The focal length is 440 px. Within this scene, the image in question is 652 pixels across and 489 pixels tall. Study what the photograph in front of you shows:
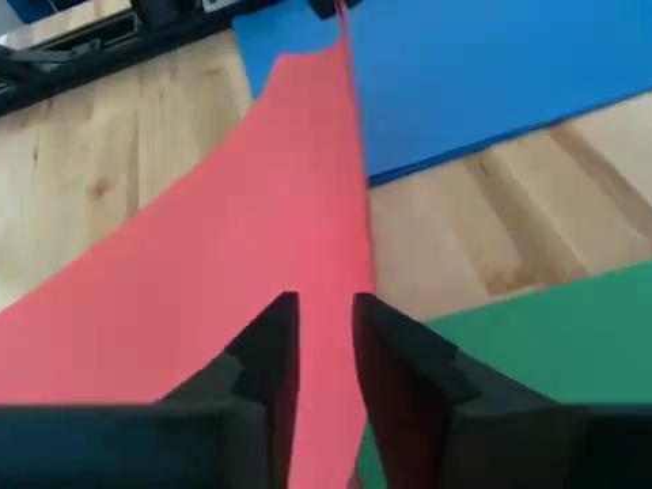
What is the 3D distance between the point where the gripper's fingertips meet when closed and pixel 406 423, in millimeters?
39

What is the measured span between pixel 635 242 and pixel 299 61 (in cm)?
25.2

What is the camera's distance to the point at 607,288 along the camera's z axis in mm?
202

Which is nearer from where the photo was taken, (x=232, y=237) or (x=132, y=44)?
(x=232, y=237)

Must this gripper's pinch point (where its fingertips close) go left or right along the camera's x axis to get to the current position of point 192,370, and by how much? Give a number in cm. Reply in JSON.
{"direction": "left", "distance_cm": 6.8}

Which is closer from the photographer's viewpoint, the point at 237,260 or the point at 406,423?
the point at 406,423

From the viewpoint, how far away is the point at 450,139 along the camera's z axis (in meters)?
0.269

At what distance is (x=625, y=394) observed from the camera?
17.8 cm

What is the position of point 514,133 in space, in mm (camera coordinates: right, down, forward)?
(107, -63, 263)

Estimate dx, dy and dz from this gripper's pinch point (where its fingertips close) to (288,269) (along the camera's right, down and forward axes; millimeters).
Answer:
(-22, -5, 129)

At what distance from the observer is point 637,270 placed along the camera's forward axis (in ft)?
0.670

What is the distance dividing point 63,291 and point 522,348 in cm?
25.4

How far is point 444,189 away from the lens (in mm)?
251

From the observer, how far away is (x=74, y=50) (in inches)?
15.22

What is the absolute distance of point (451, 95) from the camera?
0.951ft

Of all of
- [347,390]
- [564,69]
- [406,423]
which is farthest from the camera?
[564,69]

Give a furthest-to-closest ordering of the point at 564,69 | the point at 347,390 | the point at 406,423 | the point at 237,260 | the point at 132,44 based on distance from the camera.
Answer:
the point at 132,44, the point at 564,69, the point at 237,260, the point at 347,390, the point at 406,423

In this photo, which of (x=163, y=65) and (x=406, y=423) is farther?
(x=163, y=65)

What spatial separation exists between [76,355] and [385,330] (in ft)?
0.697

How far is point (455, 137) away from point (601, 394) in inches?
6.00

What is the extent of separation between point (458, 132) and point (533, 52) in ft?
0.278

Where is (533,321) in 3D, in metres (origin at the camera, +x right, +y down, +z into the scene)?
(0.089, 0.033, 0.200)

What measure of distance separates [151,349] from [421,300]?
140 mm

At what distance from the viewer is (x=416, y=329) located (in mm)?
87

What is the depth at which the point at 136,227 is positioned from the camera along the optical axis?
281 millimetres

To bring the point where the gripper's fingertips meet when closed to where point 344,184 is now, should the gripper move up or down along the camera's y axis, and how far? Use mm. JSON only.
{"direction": "up", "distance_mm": 54}

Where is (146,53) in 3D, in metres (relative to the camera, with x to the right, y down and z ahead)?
(-0.167, -0.177, 0.397)
